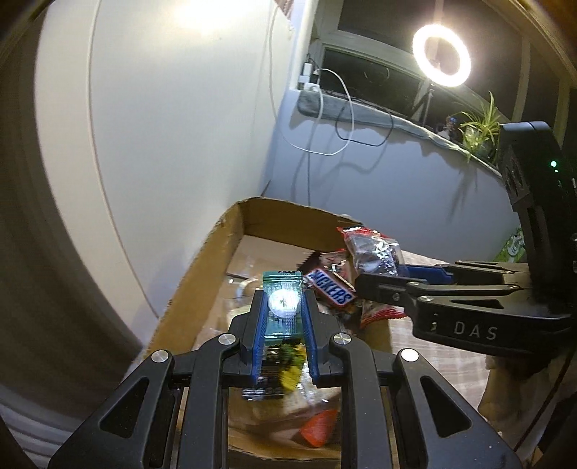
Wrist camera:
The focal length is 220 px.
<question>Tell me the distance between the point at [174, 260] and the point at [291, 292].
(1) 3.6 in
(2) 7.0 in</question>
<answer>(2) 7.0 in</answer>
<question>Estimate depth: the point at [348, 304].
(1) 11.0 in
(2) 22.4 in
(3) 15.7 in
(4) 7.7 in</question>
<answer>(4) 7.7 in</answer>
<question>What distance is the point at [206, 255] from the camera at?
(1) 8.1 in
(2) 0.8 in
(3) 1.8 in
(4) 3.8 in</question>
<answer>(1) 8.1 in</answer>
